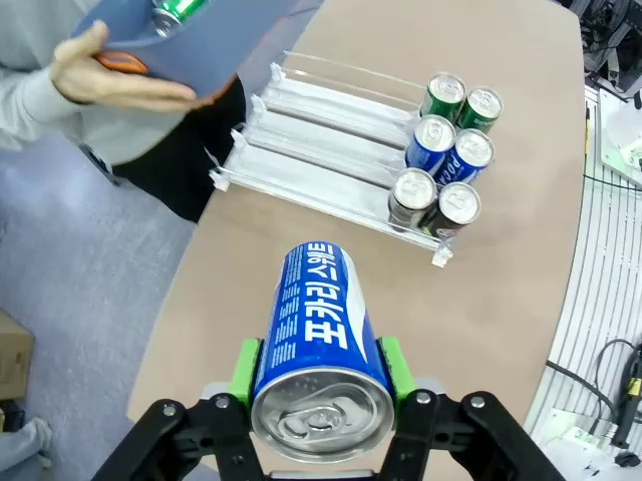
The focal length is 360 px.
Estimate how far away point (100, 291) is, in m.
1.454
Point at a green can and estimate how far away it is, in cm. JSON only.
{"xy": [483, 109], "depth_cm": 41.6}
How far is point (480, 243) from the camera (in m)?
0.520
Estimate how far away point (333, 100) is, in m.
0.588
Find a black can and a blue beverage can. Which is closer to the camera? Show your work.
Black can: pixel (457, 207), depth ≈ 40.9 cm
Blue beverage can: pixel (322, 405), depth ≈ 11.0 cm
Compare the depths: 11.0 < 40.9
Closer: blue beverage can
